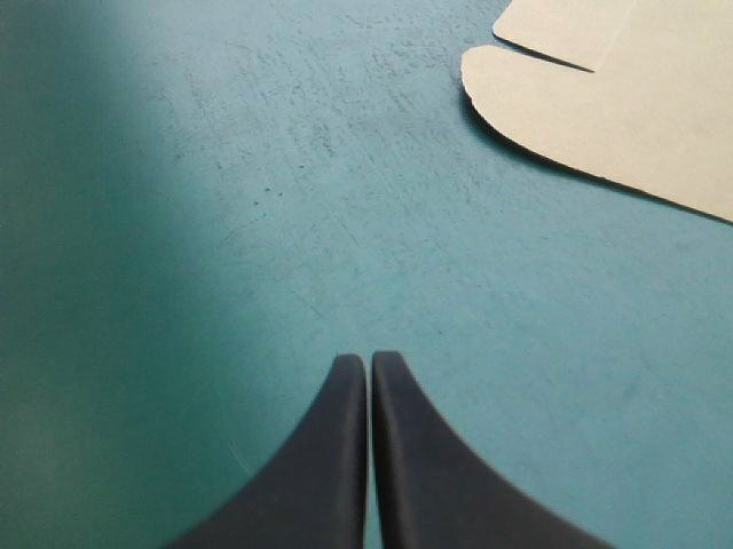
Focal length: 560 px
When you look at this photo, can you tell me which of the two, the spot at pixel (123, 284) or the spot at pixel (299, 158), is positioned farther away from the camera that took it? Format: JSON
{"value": "spot at pixel (299, 158)"}

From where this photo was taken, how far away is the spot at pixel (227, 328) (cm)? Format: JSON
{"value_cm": 31.1}

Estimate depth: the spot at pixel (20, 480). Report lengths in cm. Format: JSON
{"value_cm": 26.8}

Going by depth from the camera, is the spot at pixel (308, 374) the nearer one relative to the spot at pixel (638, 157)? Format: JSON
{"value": true}

